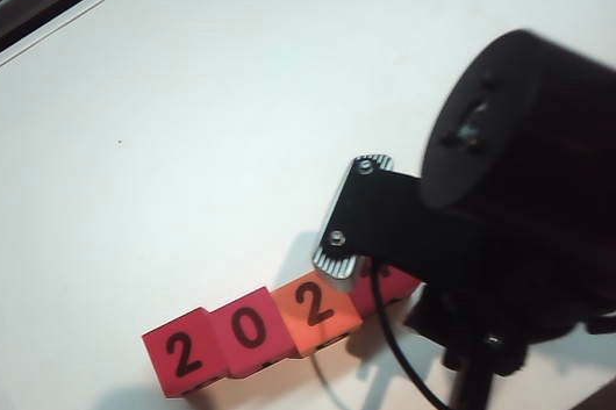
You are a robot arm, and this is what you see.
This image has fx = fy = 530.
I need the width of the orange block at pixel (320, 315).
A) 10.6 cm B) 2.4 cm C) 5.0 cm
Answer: C) 5.0 cm
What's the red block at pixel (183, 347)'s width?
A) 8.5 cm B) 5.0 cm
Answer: B) 5.0 cm
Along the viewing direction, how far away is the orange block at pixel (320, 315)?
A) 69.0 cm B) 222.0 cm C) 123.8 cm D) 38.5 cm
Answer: D) 38.5 cm
